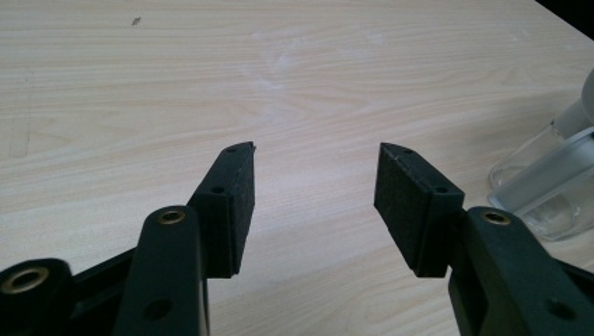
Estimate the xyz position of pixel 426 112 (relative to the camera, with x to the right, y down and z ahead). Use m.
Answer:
(0.129, -0.055, 0.302)

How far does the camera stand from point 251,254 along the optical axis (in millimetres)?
185

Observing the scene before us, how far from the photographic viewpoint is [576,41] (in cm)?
49.5

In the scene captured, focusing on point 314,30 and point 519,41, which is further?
point 519,41

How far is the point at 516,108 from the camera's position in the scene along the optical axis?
1.117 feet

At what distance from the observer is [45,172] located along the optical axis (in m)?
0.188

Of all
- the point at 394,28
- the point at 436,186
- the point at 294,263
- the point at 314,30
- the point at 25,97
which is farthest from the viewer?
the point at 394,28

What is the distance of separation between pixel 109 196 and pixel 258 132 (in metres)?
0.111

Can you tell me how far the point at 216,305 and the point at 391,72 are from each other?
0.285 meters

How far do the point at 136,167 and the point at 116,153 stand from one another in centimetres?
1.8

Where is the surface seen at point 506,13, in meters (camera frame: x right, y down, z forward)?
(0.351, -0.261, 0.506)

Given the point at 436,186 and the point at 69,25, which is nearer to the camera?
the point at 436,186

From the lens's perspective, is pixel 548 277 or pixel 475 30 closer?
pixel 548 277

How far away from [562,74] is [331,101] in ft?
1.193

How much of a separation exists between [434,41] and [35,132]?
0.429m

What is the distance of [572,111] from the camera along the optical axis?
0.192 m

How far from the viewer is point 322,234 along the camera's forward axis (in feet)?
0.662

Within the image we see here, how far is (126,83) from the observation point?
245 mm

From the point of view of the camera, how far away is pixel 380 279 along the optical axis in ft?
0.629

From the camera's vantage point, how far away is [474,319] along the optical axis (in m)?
0.067

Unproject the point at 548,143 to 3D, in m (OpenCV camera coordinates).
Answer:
(0.173, -0.017, 0.207)

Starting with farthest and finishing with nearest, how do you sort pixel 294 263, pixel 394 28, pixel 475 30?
1. pixel 475 30
2. pixel 394 28
3. pixel 294 263

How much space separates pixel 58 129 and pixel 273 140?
0.491 ft
